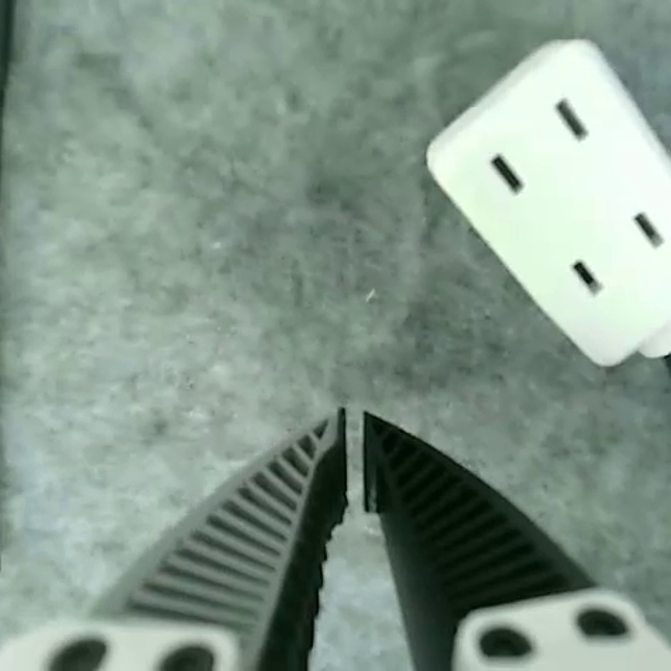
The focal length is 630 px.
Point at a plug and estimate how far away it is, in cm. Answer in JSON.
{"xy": [556, 167], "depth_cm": 9.6}
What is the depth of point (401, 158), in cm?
12.1
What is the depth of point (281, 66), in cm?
11.9
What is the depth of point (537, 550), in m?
0.09
